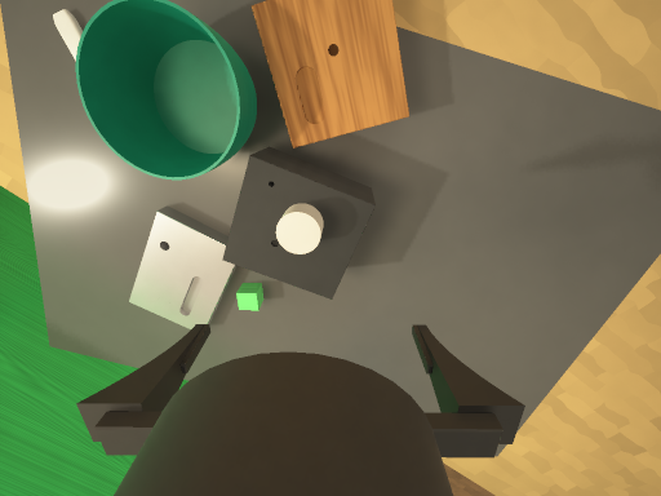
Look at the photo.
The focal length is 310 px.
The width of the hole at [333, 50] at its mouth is 0.007 meters.
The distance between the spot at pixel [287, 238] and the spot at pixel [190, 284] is 0.156 meters.
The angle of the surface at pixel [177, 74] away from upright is 90 deg.
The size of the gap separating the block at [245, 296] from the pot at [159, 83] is 0.127 meters.
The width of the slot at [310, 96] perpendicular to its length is 0.016 meters.
